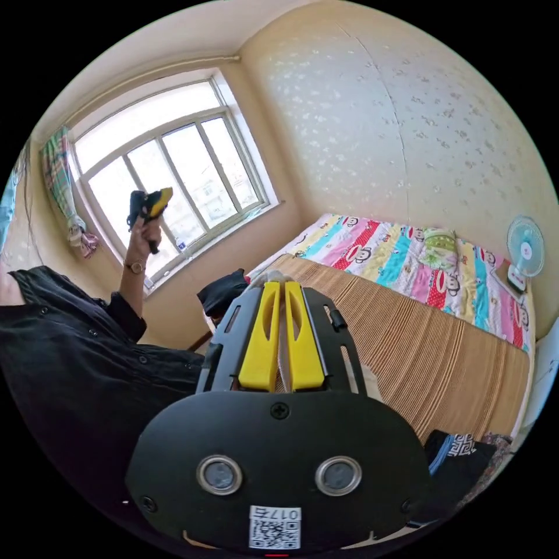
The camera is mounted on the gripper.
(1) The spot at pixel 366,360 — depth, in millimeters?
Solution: About 685 millimeters.
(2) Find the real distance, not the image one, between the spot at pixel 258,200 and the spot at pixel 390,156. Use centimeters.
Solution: Best guess: 174.2 centimeters.
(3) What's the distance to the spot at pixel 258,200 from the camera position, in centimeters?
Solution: About 214.5 centimeters from the camera.
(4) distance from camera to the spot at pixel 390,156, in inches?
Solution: That's 37.9 inches.
